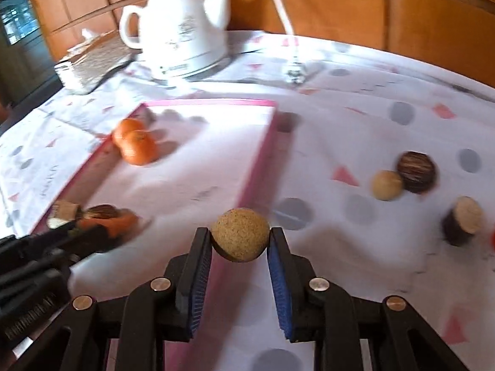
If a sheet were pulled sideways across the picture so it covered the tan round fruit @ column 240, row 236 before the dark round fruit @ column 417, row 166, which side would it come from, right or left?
left
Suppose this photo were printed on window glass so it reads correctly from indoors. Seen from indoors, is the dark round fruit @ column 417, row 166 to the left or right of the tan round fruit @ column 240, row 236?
right
